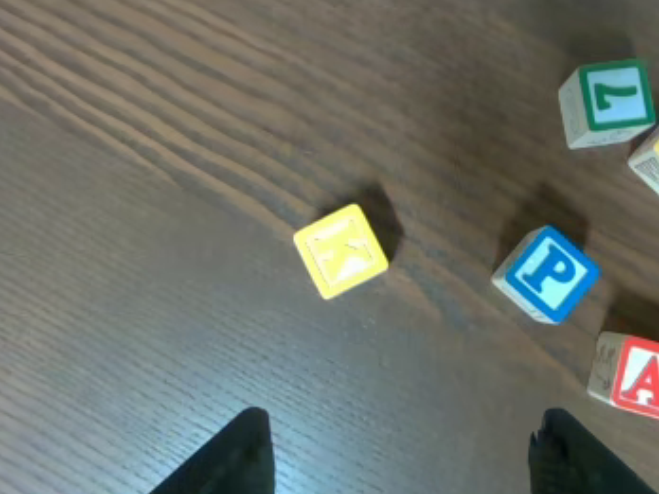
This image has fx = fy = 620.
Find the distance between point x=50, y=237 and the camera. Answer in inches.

11.6

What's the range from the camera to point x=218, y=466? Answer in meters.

0.077

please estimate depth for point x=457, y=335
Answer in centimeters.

27.5

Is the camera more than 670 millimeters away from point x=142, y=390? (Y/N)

N

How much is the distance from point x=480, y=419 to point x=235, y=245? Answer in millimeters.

135

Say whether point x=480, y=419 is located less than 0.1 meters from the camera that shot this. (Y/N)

N

